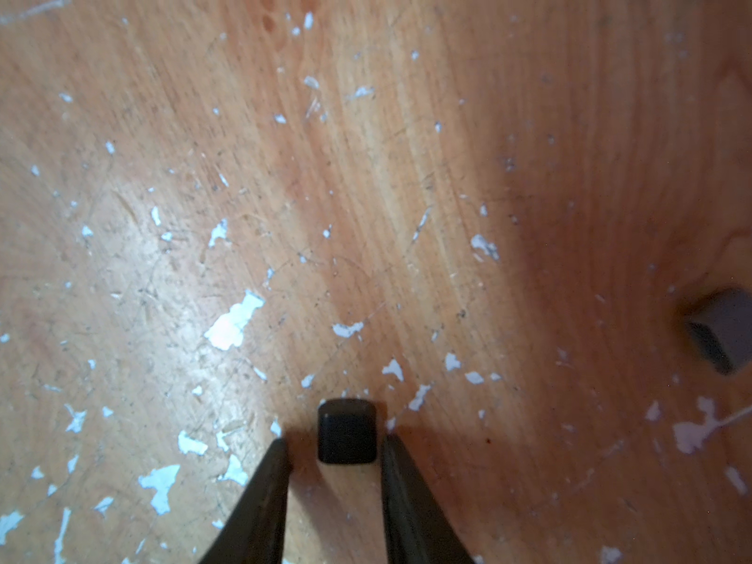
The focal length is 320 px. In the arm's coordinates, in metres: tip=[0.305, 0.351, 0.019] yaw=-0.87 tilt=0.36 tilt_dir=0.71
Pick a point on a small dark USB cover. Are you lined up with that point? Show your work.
Small dark USB cover: at (347, 431)
Where the gripper would land: (339, 455)
Offset right in the picture: about 0.003 m
Offset up in the picture: about 0.008 m
Picture right, in the arm's axes = (cos(yaw), sin(yaw)) = (cos(-0.87), sin(-0.87)) = (0.645, -0.764)
Picture up, in the arm's axes = (-sin(yaw), cos(yaw)) = (0.764, 0.645)
Move = offset right * picture right + offset up * picture up = 0.003 * (0.645, -0.764) + 0.008 * (0.764, 0.645) = (0.008, 0.003) m
Goal = tip + move = (0.305, 0.351) + (0.008, 0.003) = (0.313, 0.354) m
Distance to move = sqrt(0.008^2 + 0.003^2) = 0.009 m
Lined up (within 0.02 m)? 0.009 < 0.02, so yes
